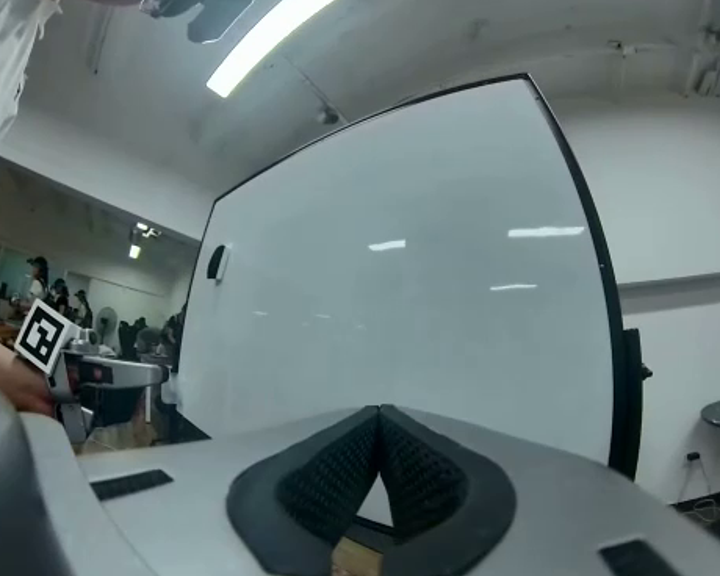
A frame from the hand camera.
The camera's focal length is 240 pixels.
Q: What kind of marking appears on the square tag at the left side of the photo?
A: The tag bears a blocky black-and-white pattern resembling a fiducial marker.
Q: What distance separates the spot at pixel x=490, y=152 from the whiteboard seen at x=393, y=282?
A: Somewhere around 30.7 cm.
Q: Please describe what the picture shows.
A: The picture shows a wide-angle indoor view of a large, dark-framed whiteboard, with a grey and black gripper in the foreground and several people in the background at the left.
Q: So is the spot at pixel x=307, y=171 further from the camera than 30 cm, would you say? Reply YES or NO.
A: YES
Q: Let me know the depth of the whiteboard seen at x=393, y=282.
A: I'd say 40.6 cm.
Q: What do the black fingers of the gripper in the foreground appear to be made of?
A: The black fingers appear to be made of rubber or a flexible plastic.
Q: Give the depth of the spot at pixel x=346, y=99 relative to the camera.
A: Around 196.7 cm.
